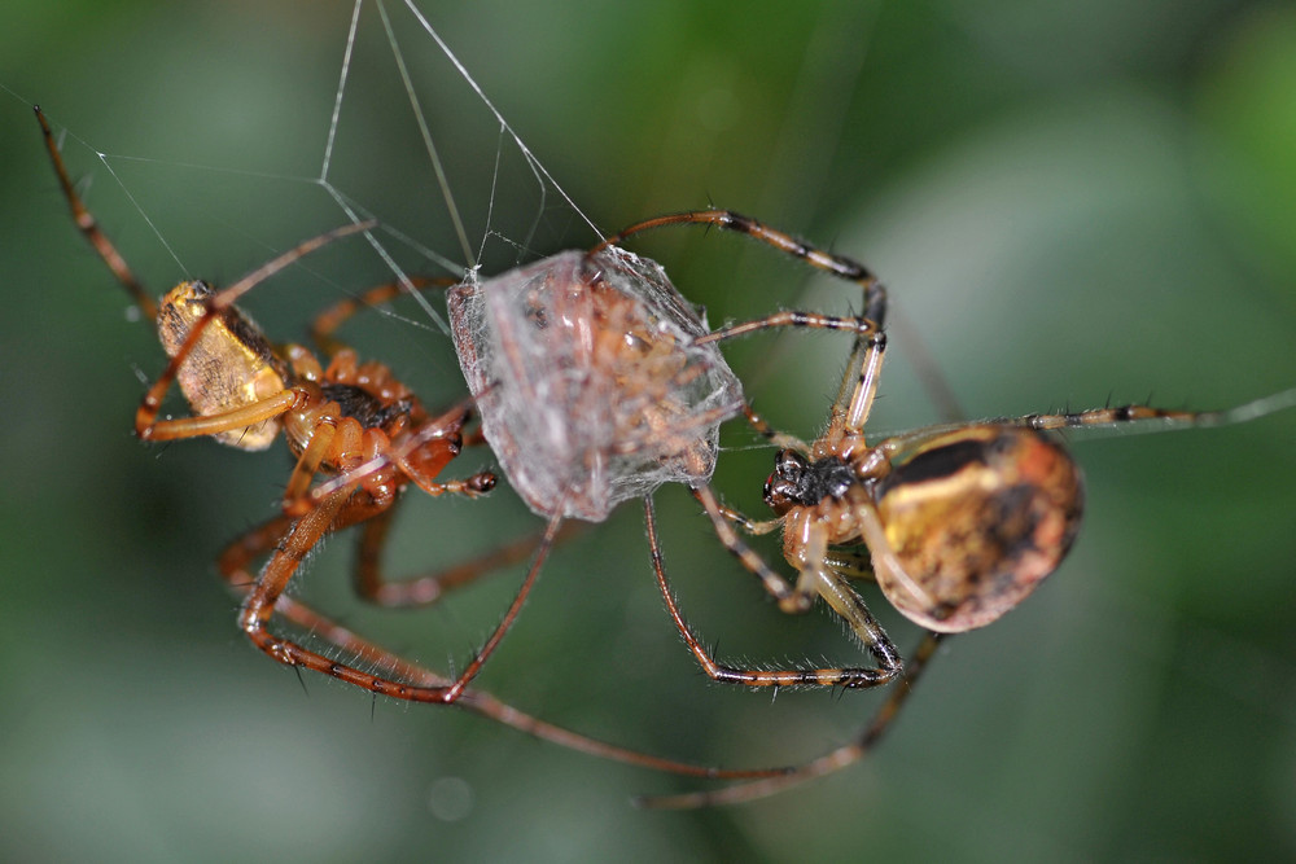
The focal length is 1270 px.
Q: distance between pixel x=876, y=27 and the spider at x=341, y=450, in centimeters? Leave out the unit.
1.4
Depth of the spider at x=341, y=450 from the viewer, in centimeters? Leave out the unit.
2.3
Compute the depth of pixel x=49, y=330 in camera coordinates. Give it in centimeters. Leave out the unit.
2.6
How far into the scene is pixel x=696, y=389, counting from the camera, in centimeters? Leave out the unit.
2.1
